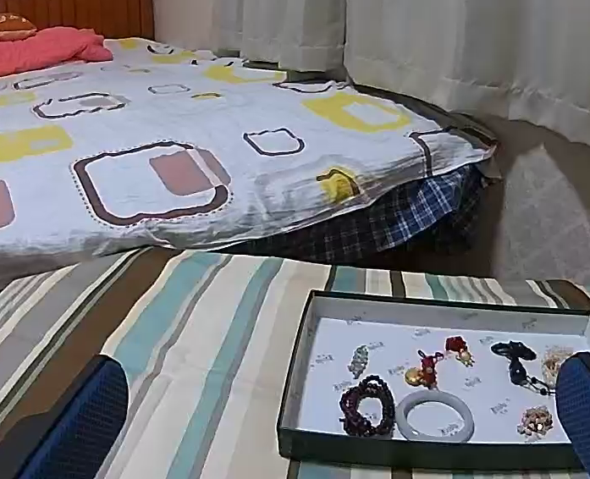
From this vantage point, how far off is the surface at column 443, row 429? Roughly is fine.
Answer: 43 cm
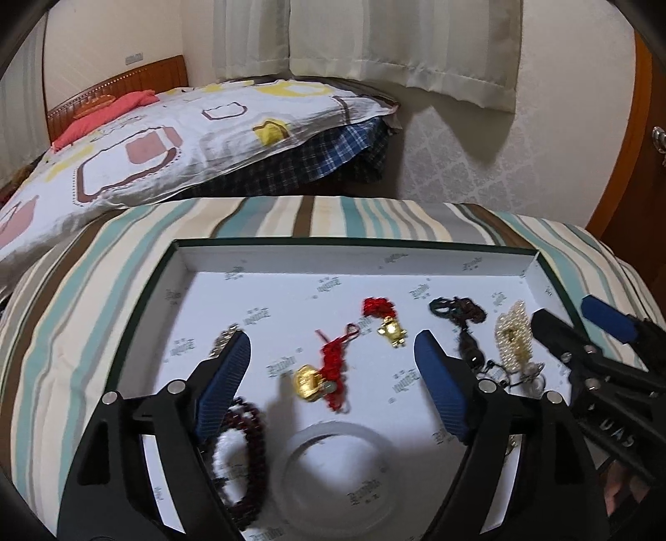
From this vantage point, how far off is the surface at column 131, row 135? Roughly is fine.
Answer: 43 cm
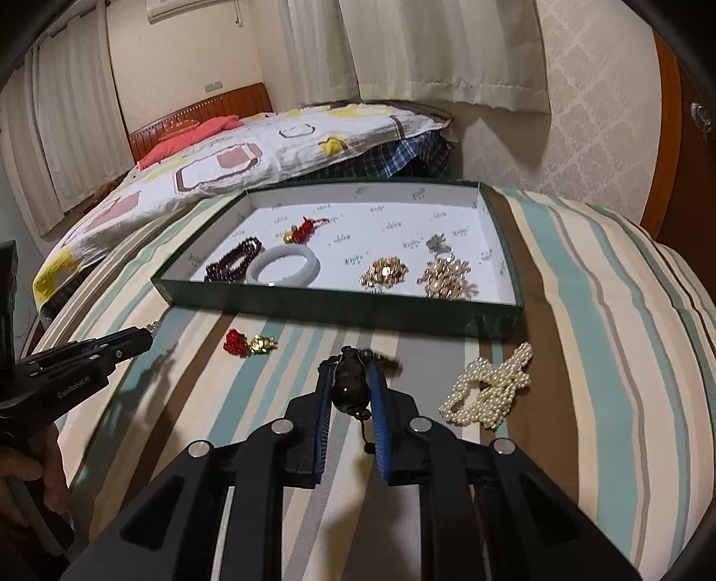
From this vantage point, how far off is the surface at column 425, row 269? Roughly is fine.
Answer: 23 cm
